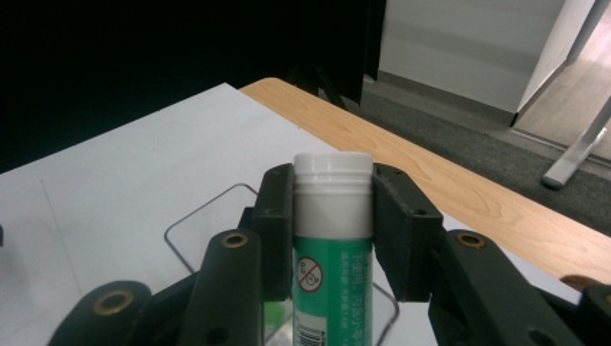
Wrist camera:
[INFO] more distant: the spot at [103, 92] or the spot at [444, 116]: The spot at [444, 116].
[INFO] more distant: the spot at [588, 16] or the spot at [479, 198]: The spot at [588, 16].
[INFO] more distant: the spot at [134, 263] or the spot at [595, 120]: The spot at [595, 120].
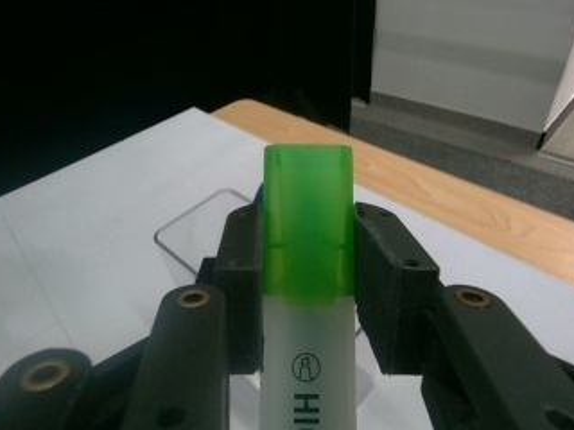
[INFO] more distant: the highlighter at [307, 296] or the spot at [540, 176]: The spot at [540, 176].
[INFO] more distant: the spot at [99, 355] or the spot at [307, 344]: The spot at [99, 355].
[INFO] more distant: the spot at [343, 92] or the spot at [122, 197]: The spot at [343, 92].
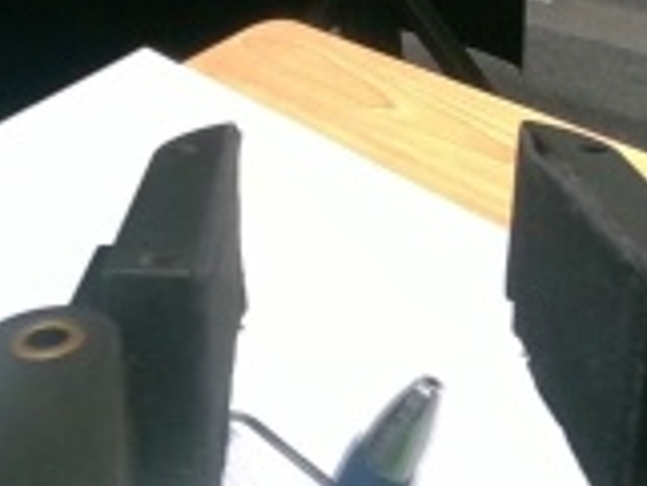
[INFO] more distant: the spot at [46, 166] or the spot at [331, 335]: The spot at [46, 166].
[INFO] more distant: the spot at [411, 311] or the spot at [520, 34]: The spot at [520, 34].
[INFO] more distant: the spot at [580, 323] or the spot at [58, 247]: The spot at [58, 247].
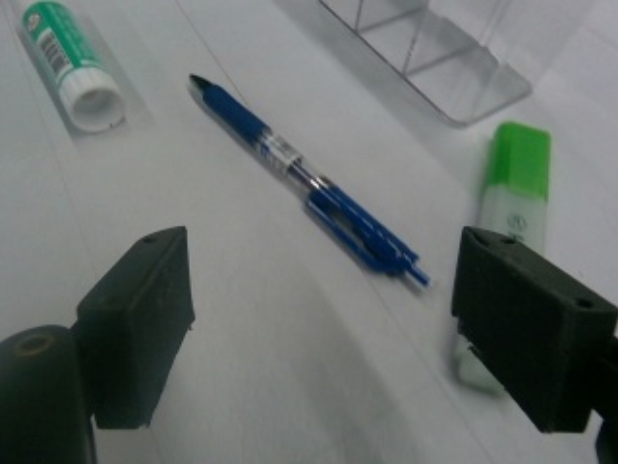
[INFO] more distant: the spot at [31, 368] or the white-and-green glue stick at [70, 57]: The white-and-green glue stick at [70, 57].
[INFO] more distant: the spot at [26, 306] or the spot at [586, 205]: The spot at [586, 205].
[INFO] more distant: the green-capped highlighter at [514, 198] or the spot at [109, 389]: The green-capped highlighter at [514, 198].
